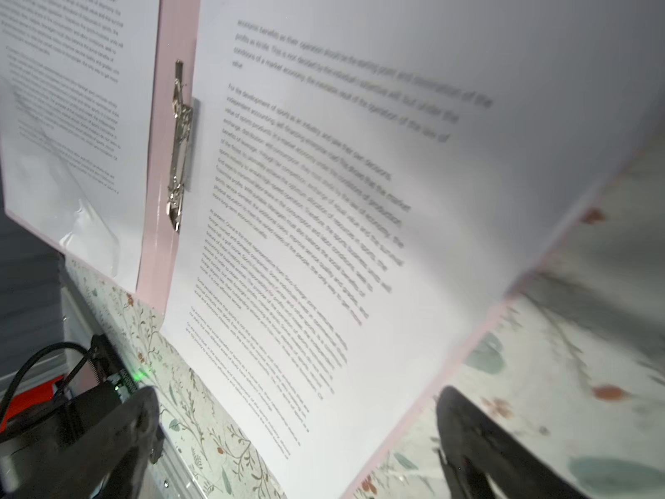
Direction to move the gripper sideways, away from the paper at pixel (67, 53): right.
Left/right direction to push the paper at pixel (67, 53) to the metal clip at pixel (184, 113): right.
